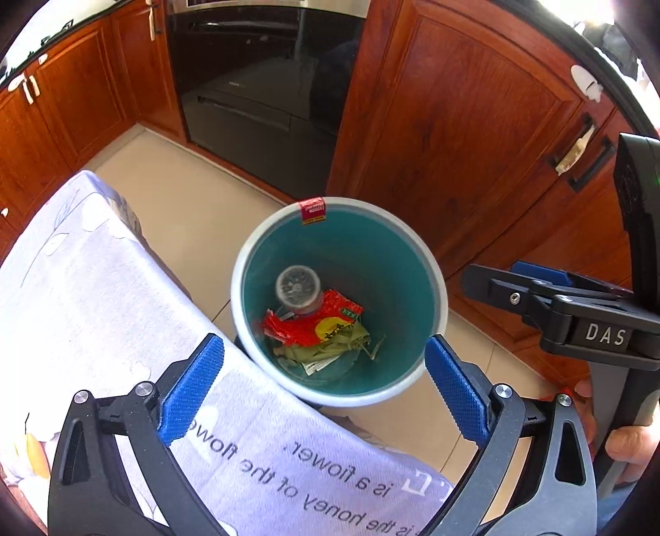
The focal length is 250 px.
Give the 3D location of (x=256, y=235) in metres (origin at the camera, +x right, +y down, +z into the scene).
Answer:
(-0.070, -0.035, 0.260)

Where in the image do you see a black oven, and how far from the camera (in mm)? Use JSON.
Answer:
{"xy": [256, 95], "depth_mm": 461}

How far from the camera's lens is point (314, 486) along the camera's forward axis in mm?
125

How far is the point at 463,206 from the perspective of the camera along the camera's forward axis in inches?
15.82

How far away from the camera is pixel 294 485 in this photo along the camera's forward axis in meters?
0.124

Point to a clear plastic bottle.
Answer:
(298, 289)

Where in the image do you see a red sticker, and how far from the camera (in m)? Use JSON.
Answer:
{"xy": [312, 210], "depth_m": 0.297}

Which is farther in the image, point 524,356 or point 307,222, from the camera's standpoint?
point 524,356

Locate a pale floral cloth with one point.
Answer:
[103, 289]

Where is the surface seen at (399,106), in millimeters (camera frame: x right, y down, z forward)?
(121, -256, 330)

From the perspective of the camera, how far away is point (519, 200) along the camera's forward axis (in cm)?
31.6

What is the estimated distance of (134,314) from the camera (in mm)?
159

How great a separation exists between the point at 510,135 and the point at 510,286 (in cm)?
31.5

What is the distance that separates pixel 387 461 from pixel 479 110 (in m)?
0.421

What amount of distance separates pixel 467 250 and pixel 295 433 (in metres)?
0.482

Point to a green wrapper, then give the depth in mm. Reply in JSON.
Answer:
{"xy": [330, 351], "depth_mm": 426}

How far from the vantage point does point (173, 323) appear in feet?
0.533

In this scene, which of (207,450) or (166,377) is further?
(207,450)

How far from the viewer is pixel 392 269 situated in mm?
350

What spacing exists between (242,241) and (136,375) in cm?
63.4

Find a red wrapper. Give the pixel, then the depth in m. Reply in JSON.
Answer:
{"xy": [301, 330], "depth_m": 0.399}

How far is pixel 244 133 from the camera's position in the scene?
0.591 m

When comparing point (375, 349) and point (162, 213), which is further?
point (162, 213)
